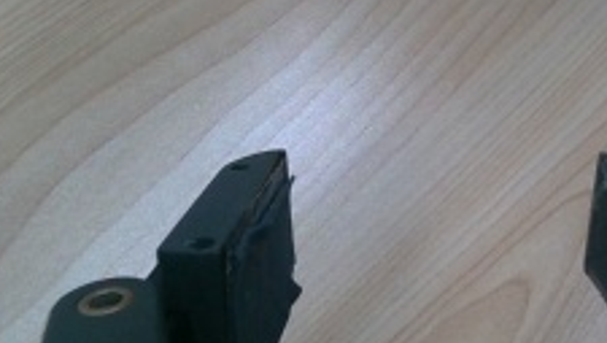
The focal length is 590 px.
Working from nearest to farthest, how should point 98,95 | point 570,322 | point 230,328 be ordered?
1. point 230,328
2. point 570,322
3. point 98,95

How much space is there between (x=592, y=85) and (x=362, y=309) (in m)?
0.113

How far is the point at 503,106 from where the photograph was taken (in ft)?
0.621

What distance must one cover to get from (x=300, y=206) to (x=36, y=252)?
0.231ft

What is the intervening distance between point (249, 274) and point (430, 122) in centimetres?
11.7

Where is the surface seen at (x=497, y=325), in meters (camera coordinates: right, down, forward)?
(0.056, 0.045, 0.162)

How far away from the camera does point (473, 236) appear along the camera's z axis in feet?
0.565

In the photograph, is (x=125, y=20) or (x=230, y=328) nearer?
(x=230, y=328)

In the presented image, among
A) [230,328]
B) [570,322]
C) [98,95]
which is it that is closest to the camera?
[230,328]

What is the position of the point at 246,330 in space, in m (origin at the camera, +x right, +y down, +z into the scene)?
(-0.008, 0.022, 0.082)

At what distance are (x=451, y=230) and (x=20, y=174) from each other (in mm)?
122

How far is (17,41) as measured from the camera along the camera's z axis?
0.626 ft

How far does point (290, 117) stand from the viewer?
0.185 meters

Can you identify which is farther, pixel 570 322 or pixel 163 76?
pixel 163 76

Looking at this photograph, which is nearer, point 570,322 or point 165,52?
point 570,322

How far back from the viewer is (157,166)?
0.178 meters

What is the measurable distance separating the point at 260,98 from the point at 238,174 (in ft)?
0.294

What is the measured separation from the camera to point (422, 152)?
182 millimetres

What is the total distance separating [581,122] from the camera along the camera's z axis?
0.188 meters

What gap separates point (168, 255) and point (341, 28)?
5.41 inches

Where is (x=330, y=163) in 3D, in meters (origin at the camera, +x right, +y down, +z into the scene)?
(0.009, -0.002, 0.180)

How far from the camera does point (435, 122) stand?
0.186m

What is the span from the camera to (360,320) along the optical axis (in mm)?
162
